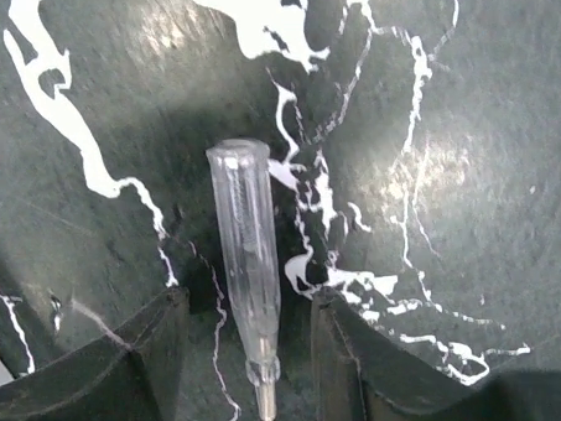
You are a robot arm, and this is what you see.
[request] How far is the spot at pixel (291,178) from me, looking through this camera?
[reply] 5.5 inches
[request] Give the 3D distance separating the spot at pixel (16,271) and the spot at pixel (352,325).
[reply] 3.8 inches
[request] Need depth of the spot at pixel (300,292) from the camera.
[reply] 5.9 inches
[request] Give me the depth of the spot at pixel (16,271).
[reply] 5.8 inches
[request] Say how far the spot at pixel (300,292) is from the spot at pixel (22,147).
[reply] 3.2 inches
